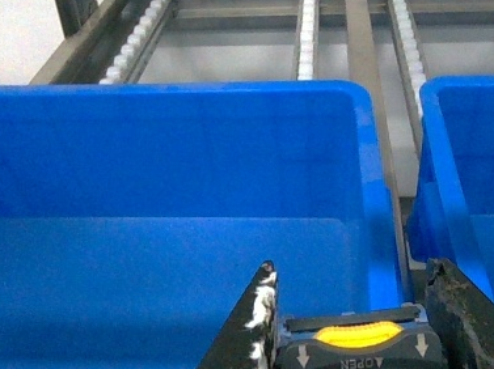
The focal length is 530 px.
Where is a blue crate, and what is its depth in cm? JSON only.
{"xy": [75, 234], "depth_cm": 51.9}
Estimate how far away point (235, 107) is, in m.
0.448
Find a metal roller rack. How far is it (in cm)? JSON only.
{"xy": [109, 45], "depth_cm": 89.6}
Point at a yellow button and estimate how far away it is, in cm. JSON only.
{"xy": [366, 335], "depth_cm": 8.6}
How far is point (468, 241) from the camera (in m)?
0.314
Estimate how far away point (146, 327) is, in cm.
44.7
